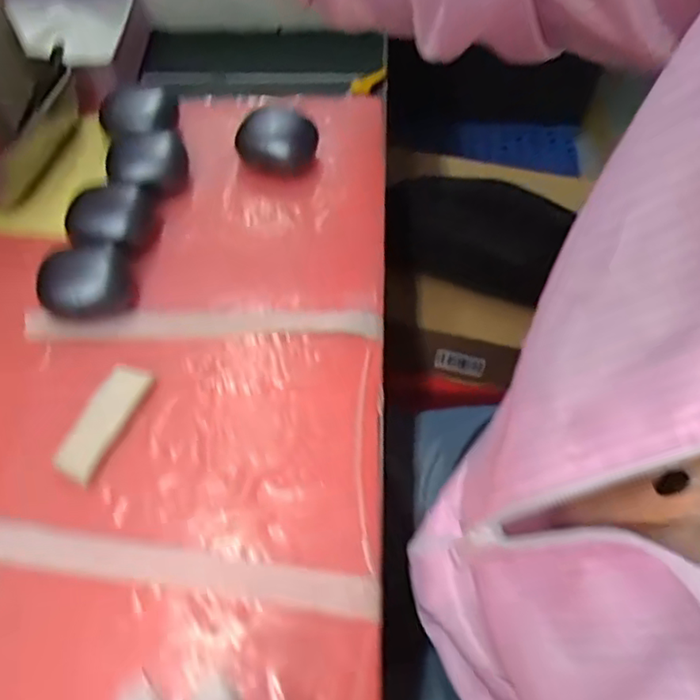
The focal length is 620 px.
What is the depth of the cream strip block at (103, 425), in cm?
34.2
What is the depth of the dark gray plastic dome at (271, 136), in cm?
44.1
